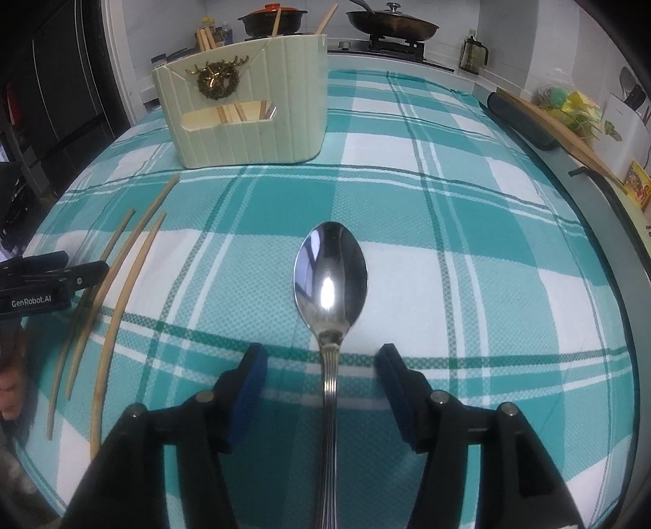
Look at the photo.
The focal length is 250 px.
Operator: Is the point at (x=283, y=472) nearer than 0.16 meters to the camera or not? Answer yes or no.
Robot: yes
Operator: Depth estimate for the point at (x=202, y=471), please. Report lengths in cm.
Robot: 4.2 centimeters
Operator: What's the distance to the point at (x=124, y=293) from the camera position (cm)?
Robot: 13.9 centimeters
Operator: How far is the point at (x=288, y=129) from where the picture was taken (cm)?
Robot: 18.4 centimeters
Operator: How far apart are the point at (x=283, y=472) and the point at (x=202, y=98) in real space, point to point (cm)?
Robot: 26.7 centimeters
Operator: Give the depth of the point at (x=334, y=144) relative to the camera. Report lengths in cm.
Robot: 23.7 centimeters
